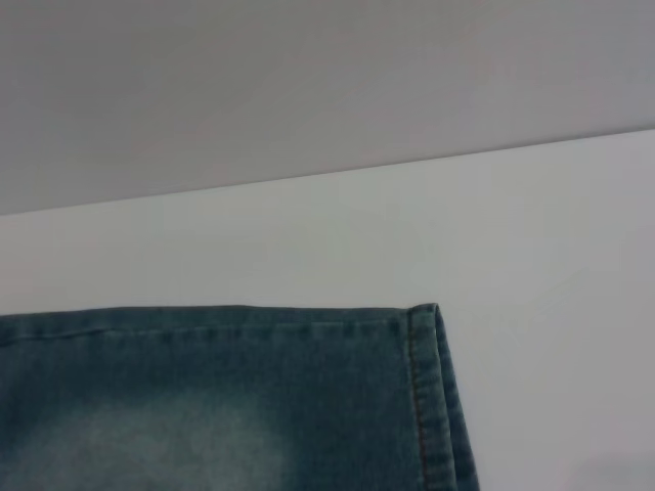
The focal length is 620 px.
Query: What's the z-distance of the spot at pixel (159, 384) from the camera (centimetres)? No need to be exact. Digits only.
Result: 36
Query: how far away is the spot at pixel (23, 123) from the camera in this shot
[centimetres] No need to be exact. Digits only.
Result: 43
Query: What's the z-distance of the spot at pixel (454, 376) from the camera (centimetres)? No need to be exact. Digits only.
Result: 33
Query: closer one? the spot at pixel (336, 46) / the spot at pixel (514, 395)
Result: spot at pixel (514, 395)
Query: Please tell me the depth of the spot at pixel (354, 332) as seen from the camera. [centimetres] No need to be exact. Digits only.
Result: 36
